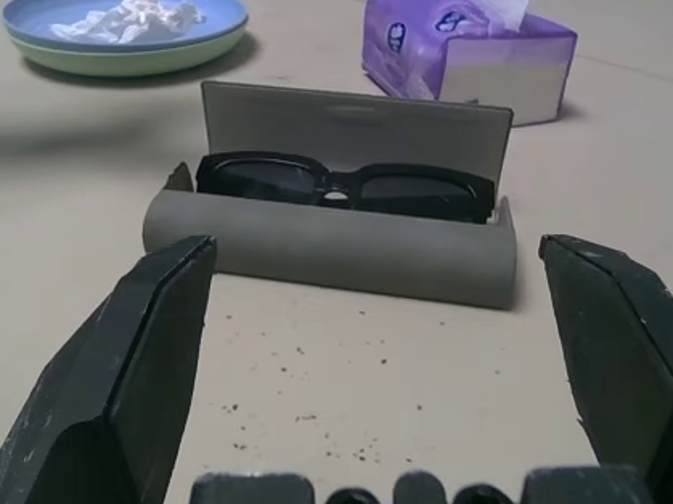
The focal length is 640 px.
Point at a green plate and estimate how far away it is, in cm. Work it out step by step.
Location: (156, 61)
Edges: (29, 60), (229, 49)
Size in the image = √((229 - 29)² + (60 - 49)²) = 200 px
Real size ≈ 15.0 cm
Distance from the camera = focal length · real size / size in the image = 640 · 15.0 / 200 = 48.0 cm
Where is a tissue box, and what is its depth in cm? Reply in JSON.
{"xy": [421, 52], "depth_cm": 38.8}
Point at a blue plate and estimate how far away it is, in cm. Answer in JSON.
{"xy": [220, 8], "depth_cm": 56.1}
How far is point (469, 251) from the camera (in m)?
0.247
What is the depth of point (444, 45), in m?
0.373
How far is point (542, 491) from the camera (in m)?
0.060
